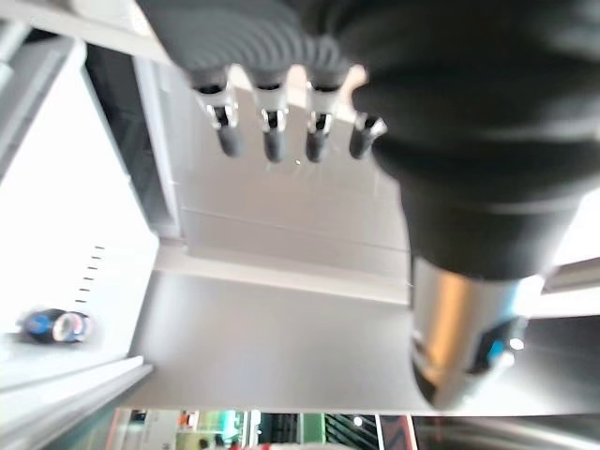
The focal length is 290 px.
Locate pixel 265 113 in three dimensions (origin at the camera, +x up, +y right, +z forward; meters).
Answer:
(0.072, -0.023, 0.165)

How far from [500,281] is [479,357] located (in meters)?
0.03

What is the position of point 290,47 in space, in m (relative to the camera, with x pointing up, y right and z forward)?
(0.056, -0.005, 0.084)

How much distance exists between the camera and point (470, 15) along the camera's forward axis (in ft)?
0.16

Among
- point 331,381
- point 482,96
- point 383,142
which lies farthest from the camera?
point 331,381

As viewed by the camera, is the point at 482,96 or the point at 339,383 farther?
the point at 339,383

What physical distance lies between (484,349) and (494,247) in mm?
41

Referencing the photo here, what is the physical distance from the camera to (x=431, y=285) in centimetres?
8.8

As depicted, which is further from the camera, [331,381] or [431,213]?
[331,381]

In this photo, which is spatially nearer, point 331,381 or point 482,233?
point 482,233

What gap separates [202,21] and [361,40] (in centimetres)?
4.5

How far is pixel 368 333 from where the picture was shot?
96.1 centimetres

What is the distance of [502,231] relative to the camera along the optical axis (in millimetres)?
67

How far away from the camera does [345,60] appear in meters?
0.08

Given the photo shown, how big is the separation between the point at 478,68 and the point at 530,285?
5.6 cm

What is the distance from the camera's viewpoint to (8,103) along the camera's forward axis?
0.907 ft

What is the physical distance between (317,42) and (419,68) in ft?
0.12

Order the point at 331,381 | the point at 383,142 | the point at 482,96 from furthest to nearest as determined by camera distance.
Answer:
the point at 331,381 > the point at 383,142 > the point at 482,96

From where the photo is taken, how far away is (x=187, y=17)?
0.08m

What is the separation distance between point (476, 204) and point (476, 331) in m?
0.04

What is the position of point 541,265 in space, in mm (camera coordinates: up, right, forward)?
(-6, 57, 72)

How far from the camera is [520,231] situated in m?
0.07

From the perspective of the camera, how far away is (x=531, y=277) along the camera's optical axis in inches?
2.93
